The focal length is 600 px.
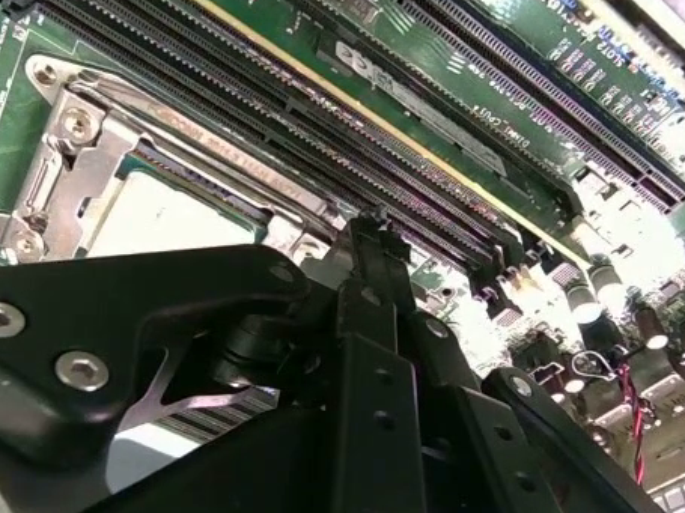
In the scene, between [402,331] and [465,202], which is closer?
[402,331]

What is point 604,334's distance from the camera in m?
0.186

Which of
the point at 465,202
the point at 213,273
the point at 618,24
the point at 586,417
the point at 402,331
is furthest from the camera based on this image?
the point at 586,417

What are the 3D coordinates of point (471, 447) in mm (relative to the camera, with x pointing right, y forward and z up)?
(19, 87, -28)

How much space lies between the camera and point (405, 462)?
0.250ft

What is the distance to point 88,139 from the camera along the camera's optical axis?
0.150 meters

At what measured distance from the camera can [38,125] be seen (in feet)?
0.510

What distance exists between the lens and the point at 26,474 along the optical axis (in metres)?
0.066

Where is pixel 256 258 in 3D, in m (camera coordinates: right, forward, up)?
(-0.016, 0.112, 0.000)

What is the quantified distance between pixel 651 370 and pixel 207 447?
16.3cm

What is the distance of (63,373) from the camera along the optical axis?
6.8 cm

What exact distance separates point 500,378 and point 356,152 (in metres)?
0.067

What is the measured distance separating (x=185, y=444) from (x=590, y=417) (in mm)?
151

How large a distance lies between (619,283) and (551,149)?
4.6 centimetres

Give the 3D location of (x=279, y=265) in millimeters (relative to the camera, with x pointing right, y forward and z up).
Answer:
(-12, 114, -2)

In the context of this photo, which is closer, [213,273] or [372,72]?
[213,273]

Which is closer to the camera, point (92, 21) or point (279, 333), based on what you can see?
point (279, 333)

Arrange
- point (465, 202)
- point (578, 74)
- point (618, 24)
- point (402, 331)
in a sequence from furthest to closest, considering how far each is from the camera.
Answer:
point (465, 202) → point (578, 74) → point (402, 331) → point (618, 24)

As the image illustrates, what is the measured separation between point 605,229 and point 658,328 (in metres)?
0.038

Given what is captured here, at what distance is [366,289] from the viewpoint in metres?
0.126

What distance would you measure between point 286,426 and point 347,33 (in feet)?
0.296

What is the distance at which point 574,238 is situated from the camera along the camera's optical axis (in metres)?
0.147

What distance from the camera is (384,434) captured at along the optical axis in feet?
0.261
